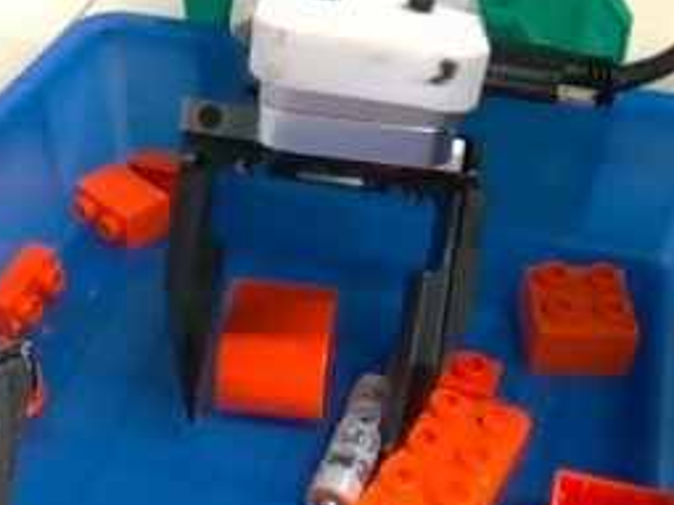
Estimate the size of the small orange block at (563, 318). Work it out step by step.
Real span ≈ 3.2 cm
Opposite edges: (520, 317), (634, 321)
Apparent span = sqrt((634 - 520)^2 + (321 - 317)^2) = 114 px
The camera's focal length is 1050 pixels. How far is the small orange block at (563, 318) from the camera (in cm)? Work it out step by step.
Distance = focal length * real span / apparent span = 1050 * 3.2 / 114 = 29.5 cm
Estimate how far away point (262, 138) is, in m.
0.23
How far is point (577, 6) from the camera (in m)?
0.44
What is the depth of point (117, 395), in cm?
30.5
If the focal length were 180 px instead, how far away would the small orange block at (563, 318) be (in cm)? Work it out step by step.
Distance = focal length * real span / apparent span = 180 * 3.2 / 114 = 5.1 cm
